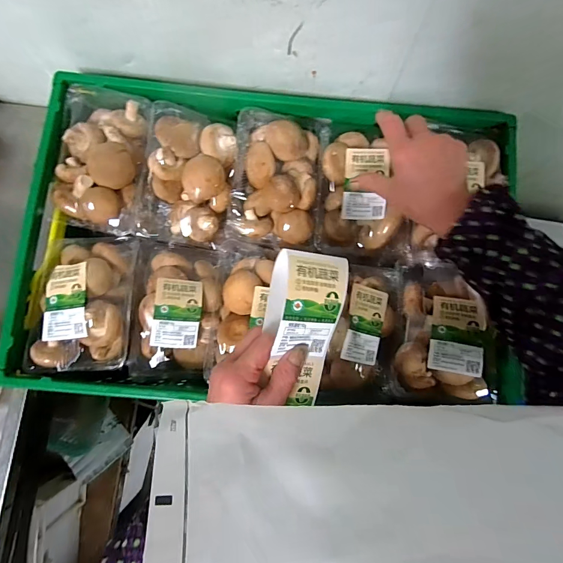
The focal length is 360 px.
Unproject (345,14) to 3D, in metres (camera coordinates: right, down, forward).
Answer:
(0.065, -0.268, 0.363)

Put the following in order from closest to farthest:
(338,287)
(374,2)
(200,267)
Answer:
(338,287) < (374,2) < (200,267)

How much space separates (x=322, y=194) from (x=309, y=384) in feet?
0.872

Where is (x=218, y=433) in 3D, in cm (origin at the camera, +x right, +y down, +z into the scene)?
(-2.5, 6.1, 14.1)

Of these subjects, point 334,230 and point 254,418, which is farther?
point 334,230

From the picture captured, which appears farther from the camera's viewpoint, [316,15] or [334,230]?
[334,230]

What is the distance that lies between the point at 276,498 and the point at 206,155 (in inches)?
16.33

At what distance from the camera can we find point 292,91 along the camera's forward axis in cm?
47.7

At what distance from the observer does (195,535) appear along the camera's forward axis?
105mm

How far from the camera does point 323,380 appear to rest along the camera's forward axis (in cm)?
42.7

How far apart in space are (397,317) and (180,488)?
0.375m

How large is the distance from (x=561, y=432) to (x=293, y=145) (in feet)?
1.311

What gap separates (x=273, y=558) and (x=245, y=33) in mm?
472

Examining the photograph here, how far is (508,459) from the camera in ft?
0.472

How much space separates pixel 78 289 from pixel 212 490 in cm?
37.1

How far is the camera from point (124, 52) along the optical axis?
0.457 meters

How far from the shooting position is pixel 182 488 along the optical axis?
116 millimetres

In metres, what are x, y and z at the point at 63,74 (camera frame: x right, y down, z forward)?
(-0.275, -0.262, 0.456)

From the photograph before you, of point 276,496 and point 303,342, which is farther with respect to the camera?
point 303,342

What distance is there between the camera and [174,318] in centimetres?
43.1

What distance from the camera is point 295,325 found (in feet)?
0.978

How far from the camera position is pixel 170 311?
0.429 m

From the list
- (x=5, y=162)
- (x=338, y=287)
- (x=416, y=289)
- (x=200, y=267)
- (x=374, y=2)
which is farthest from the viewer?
(x=5, y=162)
